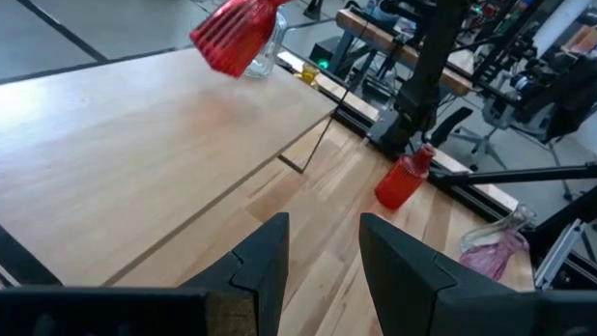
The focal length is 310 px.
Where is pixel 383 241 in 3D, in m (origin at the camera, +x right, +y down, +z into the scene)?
(0.022, 0.020, 0.082)

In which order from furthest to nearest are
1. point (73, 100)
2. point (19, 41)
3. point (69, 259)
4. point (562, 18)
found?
point (562, 18) → point (19, 41) → point (73, 100) → point (69, 259)

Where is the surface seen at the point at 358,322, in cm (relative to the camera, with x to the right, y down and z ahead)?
(7.6, 19.4, 38.7)

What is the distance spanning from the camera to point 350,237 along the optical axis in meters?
0.49

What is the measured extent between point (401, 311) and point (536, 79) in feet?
5.78

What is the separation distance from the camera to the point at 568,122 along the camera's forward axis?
101.64 inches

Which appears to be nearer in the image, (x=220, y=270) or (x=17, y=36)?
(x=220, y=270)

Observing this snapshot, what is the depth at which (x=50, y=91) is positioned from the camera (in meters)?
0.27

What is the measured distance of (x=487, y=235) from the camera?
0.54m

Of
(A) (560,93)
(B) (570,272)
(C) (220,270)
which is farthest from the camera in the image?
(A) (560,93)

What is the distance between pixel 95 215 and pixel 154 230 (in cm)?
3.9

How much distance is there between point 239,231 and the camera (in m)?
0.42

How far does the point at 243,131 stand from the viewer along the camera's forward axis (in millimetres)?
337

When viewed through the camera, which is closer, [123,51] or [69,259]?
[69,259]

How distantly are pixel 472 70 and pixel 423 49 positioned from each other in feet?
4.37

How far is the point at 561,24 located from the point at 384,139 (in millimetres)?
4623

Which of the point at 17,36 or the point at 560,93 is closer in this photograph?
the point at 17,36

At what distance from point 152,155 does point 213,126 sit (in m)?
0.08

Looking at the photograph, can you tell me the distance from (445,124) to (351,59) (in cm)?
105.8

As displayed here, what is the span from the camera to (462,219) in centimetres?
64.6

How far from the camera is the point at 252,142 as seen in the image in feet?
1.08

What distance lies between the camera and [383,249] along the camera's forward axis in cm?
8.2

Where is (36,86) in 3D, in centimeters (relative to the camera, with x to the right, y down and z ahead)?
(-22.7, -7.1, 27.1)
